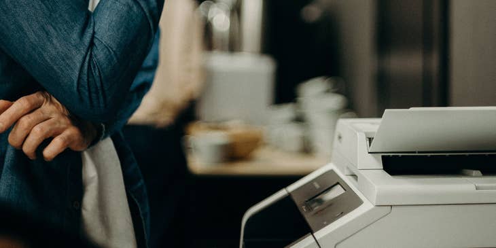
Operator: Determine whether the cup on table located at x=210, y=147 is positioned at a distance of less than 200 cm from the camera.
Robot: yes
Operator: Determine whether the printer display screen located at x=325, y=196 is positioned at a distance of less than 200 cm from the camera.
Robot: yes
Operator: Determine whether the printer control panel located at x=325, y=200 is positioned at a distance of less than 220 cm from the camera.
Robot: yes
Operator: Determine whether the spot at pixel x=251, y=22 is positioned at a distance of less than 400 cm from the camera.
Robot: yes
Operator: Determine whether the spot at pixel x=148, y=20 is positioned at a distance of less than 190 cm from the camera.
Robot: yes
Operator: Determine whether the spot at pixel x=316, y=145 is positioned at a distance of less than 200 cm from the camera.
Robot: yes
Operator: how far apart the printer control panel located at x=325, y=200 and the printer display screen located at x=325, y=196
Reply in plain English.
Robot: About 1.6 cm apart.
